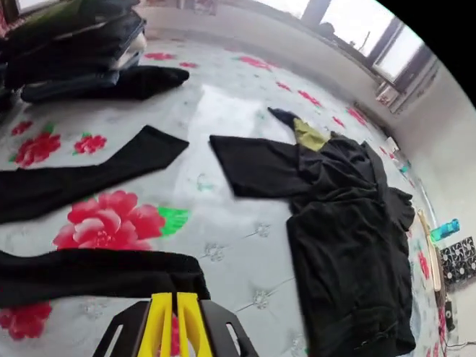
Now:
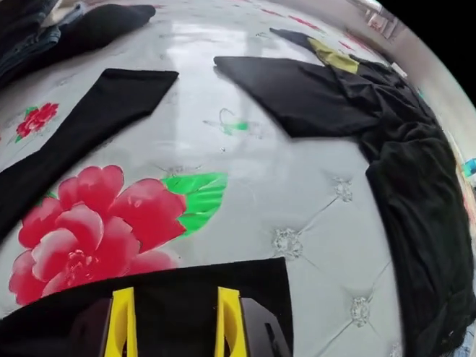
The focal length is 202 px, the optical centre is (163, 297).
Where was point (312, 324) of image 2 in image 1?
[223, 297]
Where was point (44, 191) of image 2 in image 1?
[89, 194]
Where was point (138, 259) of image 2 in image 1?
[134, 243]
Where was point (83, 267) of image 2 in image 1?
[104, 241]
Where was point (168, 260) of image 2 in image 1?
[149, 246]
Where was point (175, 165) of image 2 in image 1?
[166, 201]
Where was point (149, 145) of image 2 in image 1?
[155, 187]
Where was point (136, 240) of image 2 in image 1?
[136, 233]
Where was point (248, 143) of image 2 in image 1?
[209, 197]
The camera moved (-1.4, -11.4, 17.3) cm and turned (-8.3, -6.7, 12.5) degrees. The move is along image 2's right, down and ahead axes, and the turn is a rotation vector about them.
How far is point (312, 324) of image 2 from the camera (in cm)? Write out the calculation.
Same point in image 1: (223, 297)
Lens distortion: too large to triangulate
Estimated depth ≈ 18.8 cm
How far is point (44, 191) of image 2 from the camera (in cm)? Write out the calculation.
Same point in image 1: (89, 194)
Lens distortion: too large to triangulate
Estimated depth ≈ 22.4 cm
